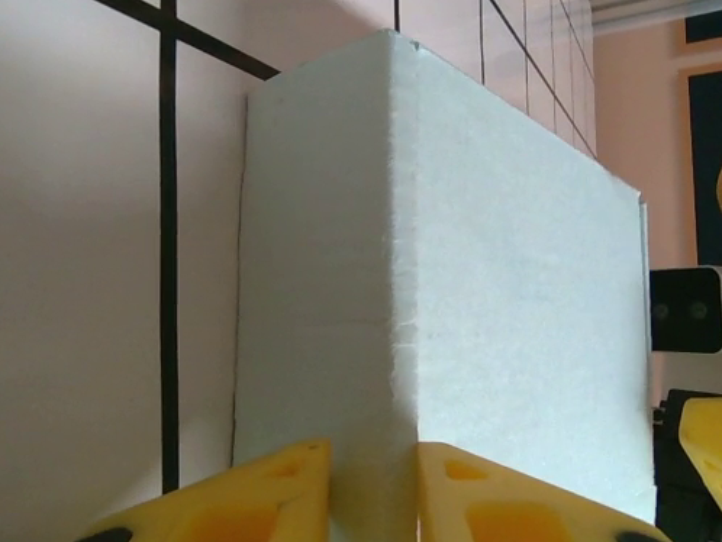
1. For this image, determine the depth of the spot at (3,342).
7.6 cm
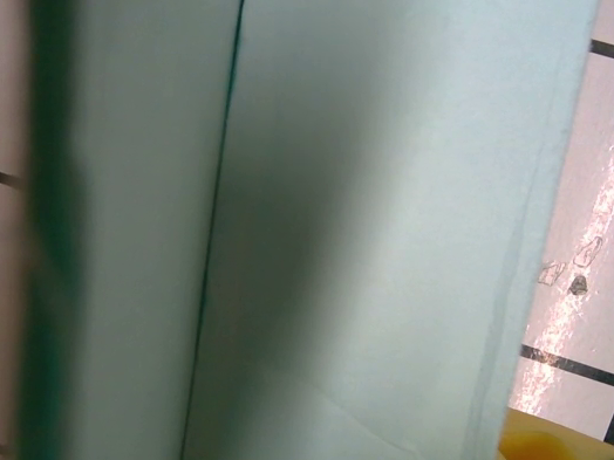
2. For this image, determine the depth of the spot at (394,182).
5.7 cm
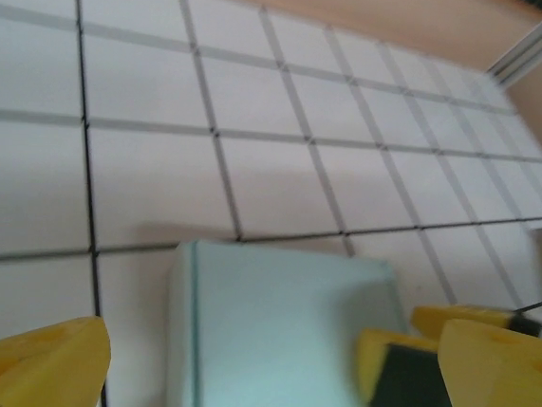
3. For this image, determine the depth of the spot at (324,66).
44.6 cm
